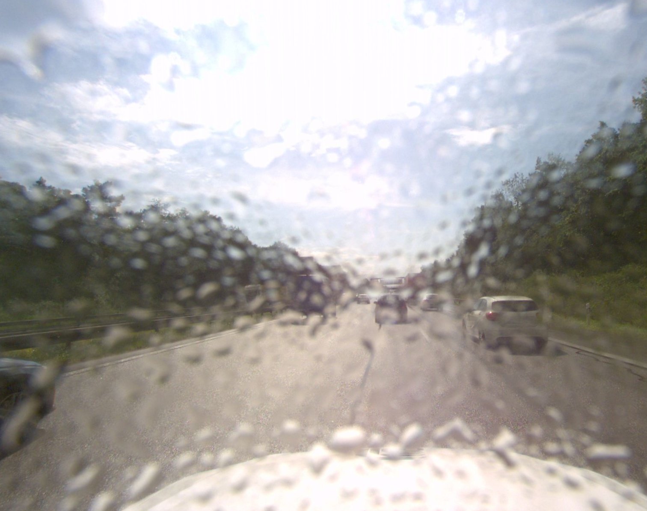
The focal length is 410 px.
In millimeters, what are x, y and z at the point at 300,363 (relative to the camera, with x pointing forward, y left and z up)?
(9275, 470, -2398)

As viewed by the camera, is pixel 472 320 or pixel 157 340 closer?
pixel 472 320

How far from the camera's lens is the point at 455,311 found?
105 ft

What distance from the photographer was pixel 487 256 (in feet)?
200

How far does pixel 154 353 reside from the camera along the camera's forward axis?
11941 mm

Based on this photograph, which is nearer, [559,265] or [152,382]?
[152,382]

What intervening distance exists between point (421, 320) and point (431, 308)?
482 inches

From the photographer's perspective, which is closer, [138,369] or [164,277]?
[138,369]

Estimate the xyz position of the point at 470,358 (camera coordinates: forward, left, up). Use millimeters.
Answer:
(9095, -3432, -2361)

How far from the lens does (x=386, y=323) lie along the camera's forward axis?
68.8ft

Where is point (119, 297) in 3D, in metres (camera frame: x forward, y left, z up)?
(54.06, 24.04, -5.22)

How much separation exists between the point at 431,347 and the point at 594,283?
62.4ft

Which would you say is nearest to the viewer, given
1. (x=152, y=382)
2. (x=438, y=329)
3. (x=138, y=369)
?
(x=152, y=382)

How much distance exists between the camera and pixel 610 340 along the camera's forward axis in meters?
11.3

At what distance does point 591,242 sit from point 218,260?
67.9 m

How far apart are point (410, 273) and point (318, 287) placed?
1256 inches

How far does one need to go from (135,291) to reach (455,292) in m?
52.4

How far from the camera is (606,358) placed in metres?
8.20

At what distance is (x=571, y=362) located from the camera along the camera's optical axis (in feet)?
26.5

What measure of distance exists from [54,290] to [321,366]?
147ft

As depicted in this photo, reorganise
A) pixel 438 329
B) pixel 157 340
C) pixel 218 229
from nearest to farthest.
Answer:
pixel 157 340
pixel 438 329
pixel 218 229

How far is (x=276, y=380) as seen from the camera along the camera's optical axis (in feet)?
24.5

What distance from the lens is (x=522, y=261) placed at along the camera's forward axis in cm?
4446
